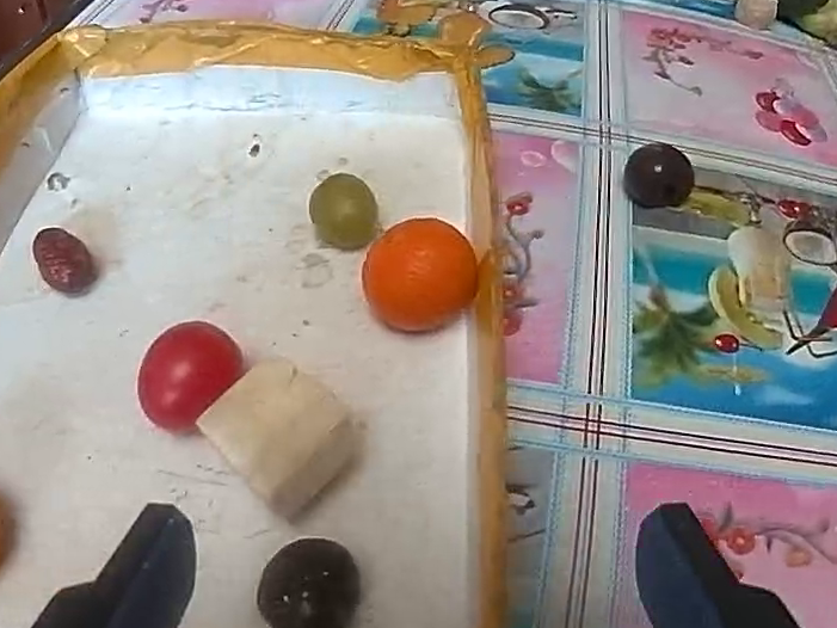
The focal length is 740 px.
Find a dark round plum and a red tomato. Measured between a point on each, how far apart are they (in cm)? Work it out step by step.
Dark round plum: at (308, 591), depth ≈ 15.8 cm
Red tomato: at (189, 376), depth ≈ 19.2 cm
Difference in the image plane ≈ 5.9 cm
Depth difference = 19.2 - 15.8 = 3.4 cm
Straight-line distance = √(difference in the image plane² + depth difference²) = √(5.9² + 3.4²) = 6.8 cm
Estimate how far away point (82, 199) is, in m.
0.269
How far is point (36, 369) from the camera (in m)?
0.219
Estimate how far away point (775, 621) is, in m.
0.079
